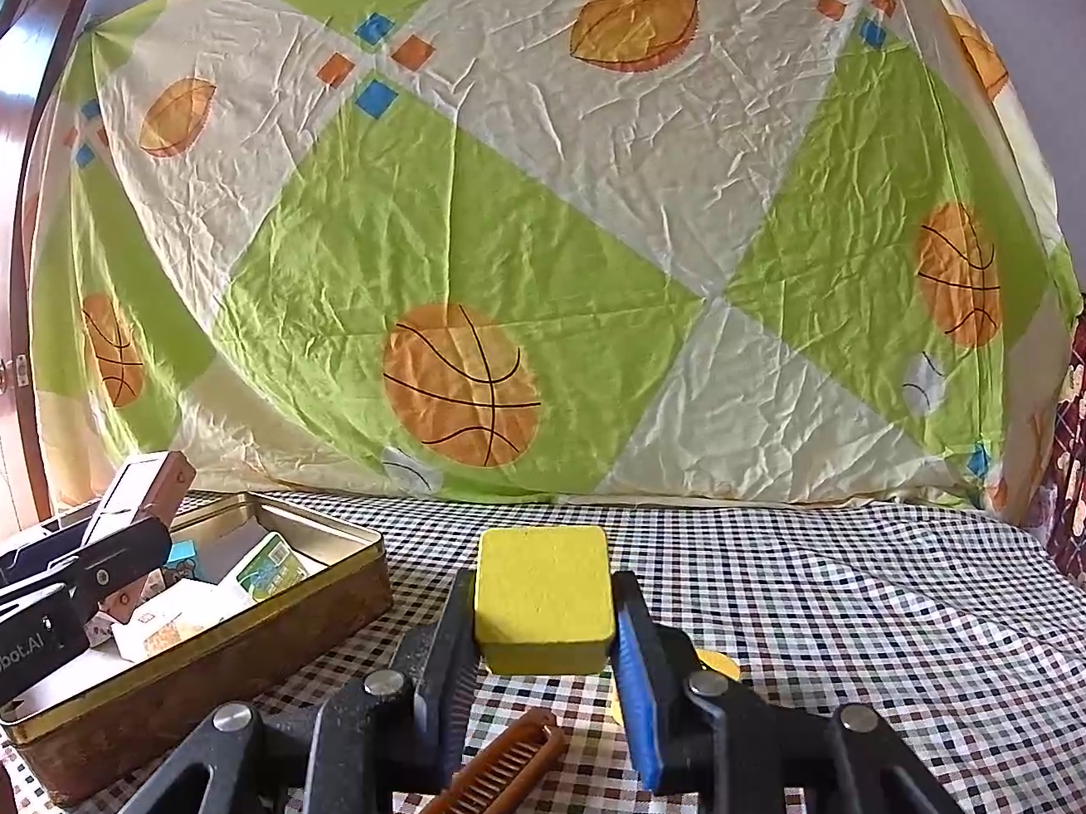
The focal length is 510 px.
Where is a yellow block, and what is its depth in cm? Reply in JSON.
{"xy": [542, 597], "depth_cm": 10.5}
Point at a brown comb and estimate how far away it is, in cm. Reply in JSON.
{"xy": [481, 795], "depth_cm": 17.1}
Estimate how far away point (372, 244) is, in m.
0.446
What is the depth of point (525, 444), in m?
0.483
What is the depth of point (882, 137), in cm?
36.6
